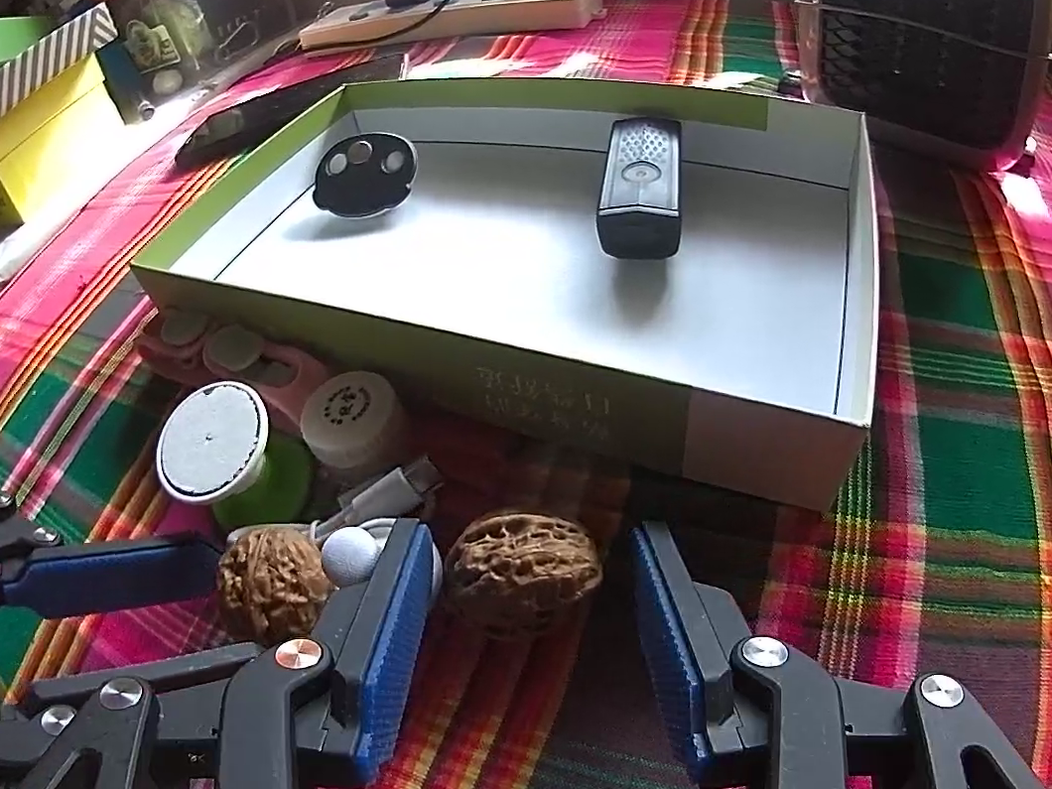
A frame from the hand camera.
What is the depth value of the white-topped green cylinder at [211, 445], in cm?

13.6 cm

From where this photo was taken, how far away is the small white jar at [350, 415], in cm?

15.2 cm

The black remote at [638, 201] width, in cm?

2.6 cm

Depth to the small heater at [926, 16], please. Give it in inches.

6.8 in

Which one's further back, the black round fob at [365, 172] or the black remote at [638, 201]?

the black round fob

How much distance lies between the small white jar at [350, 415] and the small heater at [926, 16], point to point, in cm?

26.0 cm

